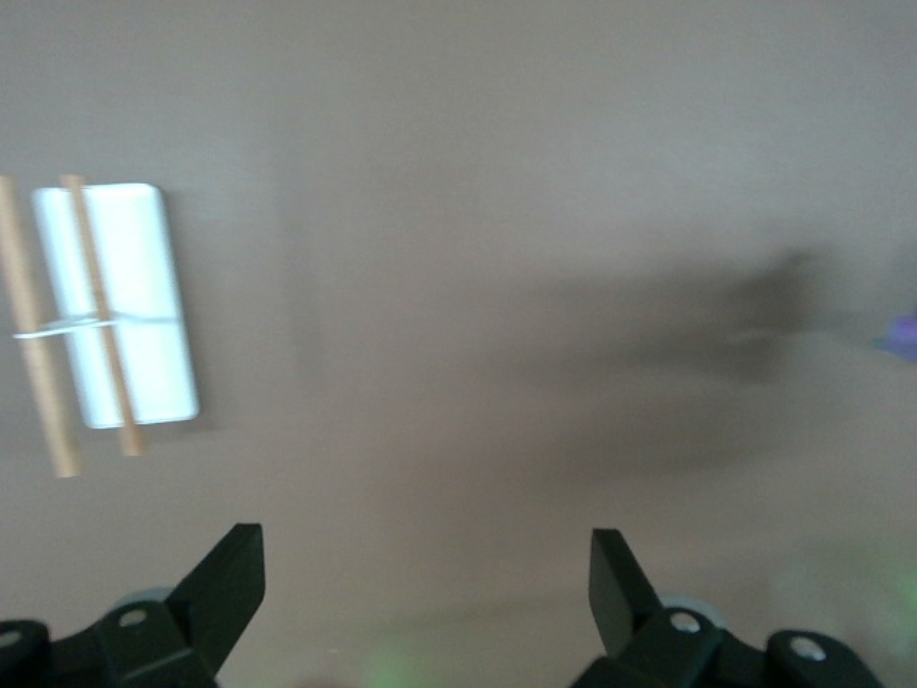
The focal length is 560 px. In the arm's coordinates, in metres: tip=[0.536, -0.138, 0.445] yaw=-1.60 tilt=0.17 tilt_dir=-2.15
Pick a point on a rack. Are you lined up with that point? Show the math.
Rack: pixel (102, 308)
Where the gripper would land: (392, 337)
Gap right in the image ~ -0.243 m
Gap up in the image ~ 0.049 m
Image right, in the arm's axes = (cos(yaw), sin(yaw)) = (cos(-1.60), sin(-1.60)) = (-0.029, -1.000)
Image up, in the arm's axes = (-sin(yaw), cos(yaw)) = (1.000, -0.029)
Move = gap right * image right + gap up * image up = -0.243 * (-0.029, -1.000) + 0.049 * (1.000, -0.029) = (0.056, 0.242) m
Goal = tip + move = (0.536, -0.138) + (0.056, 0.242) = (0.592, 0.104) m
Length of the move = sqrt(0.056**2 + 0.242**2) = 0.248 m
Lined up (within 0.02 m)? 0.248 >= 0.02, so no
